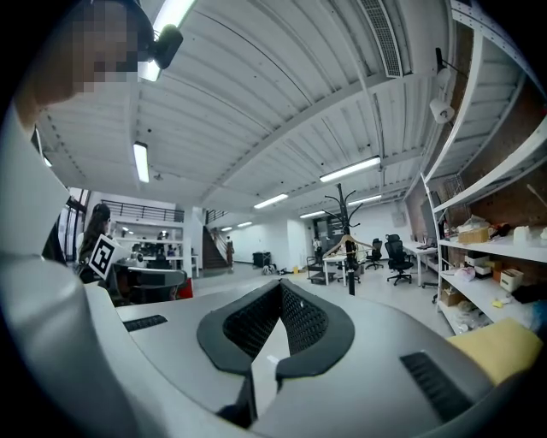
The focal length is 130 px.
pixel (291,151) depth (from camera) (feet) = 7
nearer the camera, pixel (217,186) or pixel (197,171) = pixel (197,171)
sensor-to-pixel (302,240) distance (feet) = 19
